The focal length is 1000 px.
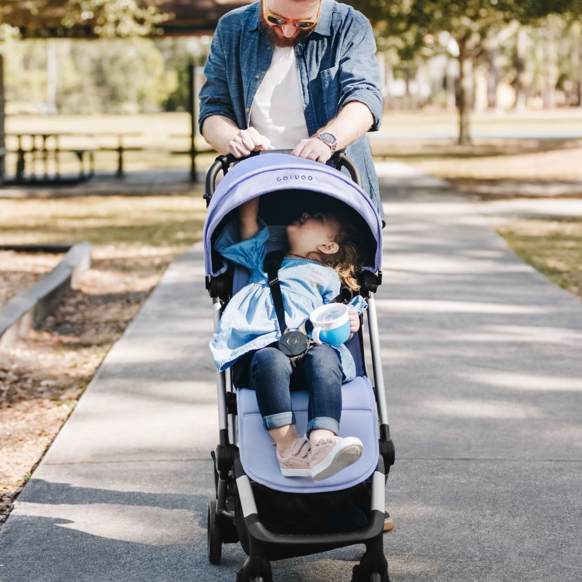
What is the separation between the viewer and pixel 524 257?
10.9 metres

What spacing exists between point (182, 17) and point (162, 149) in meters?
11.5

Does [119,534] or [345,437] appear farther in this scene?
[119,534]

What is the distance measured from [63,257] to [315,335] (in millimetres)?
7301

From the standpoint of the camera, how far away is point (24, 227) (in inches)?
539

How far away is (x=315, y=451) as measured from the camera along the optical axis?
125 inches

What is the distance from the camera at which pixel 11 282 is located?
9.47m

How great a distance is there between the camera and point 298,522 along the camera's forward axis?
328 centimetres

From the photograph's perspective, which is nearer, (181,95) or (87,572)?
(87,572)

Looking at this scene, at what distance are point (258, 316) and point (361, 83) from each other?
3.32ft

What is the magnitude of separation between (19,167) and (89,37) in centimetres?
304

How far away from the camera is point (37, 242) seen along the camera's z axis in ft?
38.6

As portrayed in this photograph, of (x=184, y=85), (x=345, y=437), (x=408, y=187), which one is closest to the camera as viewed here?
(x=345, y=437)

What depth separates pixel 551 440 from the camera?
5.08 metres

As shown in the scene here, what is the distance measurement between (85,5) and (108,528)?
47.1 ft

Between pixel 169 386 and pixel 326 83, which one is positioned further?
pixel 169 386

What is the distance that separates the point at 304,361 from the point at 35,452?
223 cm

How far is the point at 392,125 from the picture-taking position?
1958 inches

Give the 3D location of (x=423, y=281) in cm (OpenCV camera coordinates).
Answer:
(125, -9, 941)

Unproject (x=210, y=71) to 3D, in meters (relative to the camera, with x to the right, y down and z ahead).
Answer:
(-0.33, -0.90, 4.06)

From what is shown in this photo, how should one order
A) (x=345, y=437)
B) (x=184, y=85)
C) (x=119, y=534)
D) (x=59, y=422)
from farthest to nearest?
(x=184, y=85) → (x=59, y=422) → (x=119, y=534) → (x=345, y=437)

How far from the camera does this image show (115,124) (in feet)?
181

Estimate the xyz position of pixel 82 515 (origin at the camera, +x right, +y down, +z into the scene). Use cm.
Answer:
(-88, 95, 422)
